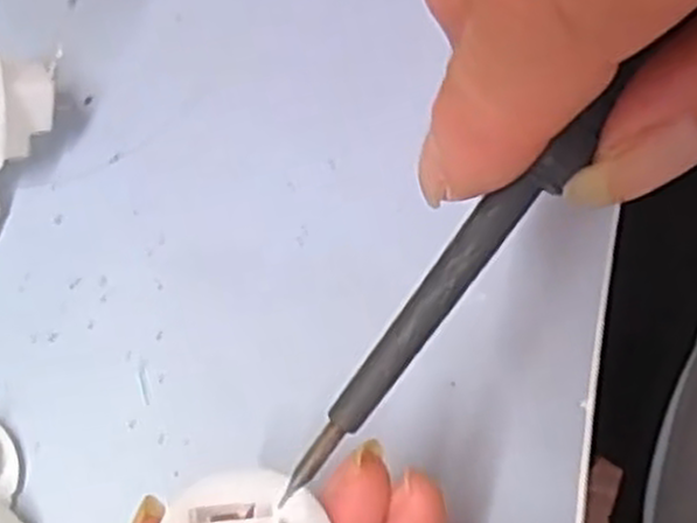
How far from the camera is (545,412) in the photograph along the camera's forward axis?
0.708 feet

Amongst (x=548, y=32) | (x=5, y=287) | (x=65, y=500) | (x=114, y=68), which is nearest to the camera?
(x=548, y=32)

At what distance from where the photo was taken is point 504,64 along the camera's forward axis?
11.9 cm

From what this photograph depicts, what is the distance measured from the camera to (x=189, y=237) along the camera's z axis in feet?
0.77

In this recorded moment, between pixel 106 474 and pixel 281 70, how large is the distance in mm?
123

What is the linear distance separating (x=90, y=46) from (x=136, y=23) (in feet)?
0.05

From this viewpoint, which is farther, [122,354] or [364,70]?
[364,70]

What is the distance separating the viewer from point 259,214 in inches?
9.28

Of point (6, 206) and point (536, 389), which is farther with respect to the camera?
point (6, 206)

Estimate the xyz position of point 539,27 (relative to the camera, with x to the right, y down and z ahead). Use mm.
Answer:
(23, -29, 112)

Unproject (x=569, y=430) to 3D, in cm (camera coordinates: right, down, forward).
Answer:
(5.3, 4.0, 21.5)

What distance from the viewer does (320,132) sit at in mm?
245

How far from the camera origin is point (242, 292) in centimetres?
22.9

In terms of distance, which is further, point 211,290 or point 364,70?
point 364,70

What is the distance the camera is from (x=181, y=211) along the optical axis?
237mm

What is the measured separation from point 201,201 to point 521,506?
112 mm

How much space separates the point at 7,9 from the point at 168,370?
0.415 ft

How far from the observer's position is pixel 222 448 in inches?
8.38

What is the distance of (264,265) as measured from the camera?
0.758ft

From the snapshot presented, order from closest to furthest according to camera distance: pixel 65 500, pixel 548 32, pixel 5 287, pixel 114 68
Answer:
pixel 548 32 < pixel 65 500 < pixel 5 287 < pixel 114 68

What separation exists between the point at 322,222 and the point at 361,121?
0.03 m

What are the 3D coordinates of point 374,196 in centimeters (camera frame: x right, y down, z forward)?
(0.7, -1.7, 23.6)

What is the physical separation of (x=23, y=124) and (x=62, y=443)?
86 mm
